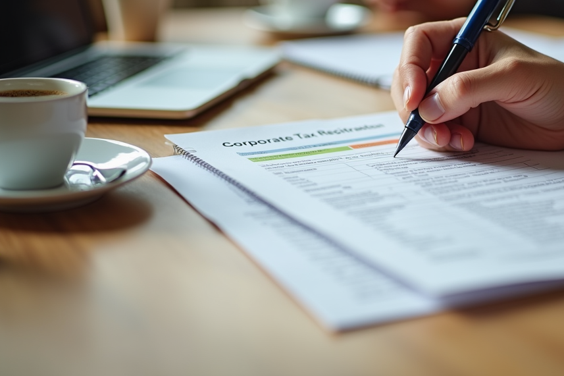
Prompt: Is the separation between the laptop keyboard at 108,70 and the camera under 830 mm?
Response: No.

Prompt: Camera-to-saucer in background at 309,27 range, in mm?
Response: 1325 mm.

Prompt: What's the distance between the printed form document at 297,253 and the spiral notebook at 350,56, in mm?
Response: 470 mm.

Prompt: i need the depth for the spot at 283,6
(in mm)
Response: 1375 mm.

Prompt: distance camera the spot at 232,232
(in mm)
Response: 723 mm.

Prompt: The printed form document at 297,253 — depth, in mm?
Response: 698 mm.

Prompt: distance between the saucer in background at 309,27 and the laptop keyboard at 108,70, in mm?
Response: 335 mm.

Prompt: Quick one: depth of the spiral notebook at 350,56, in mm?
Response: 1143 mm.

